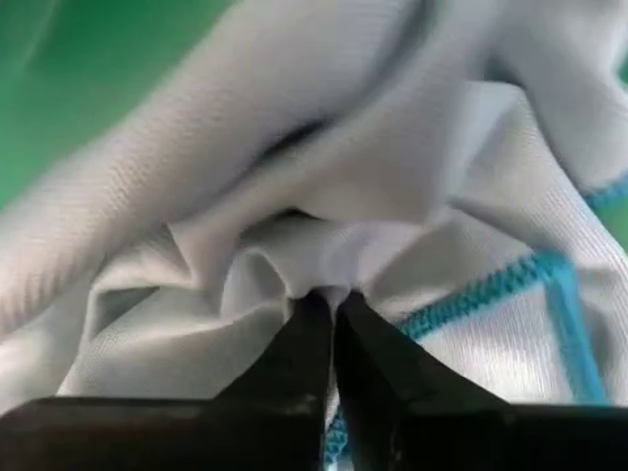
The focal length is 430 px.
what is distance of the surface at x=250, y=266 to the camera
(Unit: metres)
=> The distance between the lens and the surface at x=250, y=266 is 0.12 metres.
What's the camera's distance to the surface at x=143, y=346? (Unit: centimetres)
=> In camera coordinates, the surface at x=143, y=346 has a depth of 12 centimetres.
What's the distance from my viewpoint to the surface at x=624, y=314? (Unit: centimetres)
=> The surface at x=624, y=314 lies at roughly 11 centimetres from the camera.
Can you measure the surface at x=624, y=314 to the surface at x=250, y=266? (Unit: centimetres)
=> Measured in 3D, the distance from the surface at x=624, y=314 to the surface at x=250, y=266 is 9 centimetres.
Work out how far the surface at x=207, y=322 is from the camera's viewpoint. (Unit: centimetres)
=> The surface at x=207, y=322 appears at a camera distance of 12 centimetres.
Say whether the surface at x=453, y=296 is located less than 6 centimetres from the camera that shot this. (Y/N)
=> N
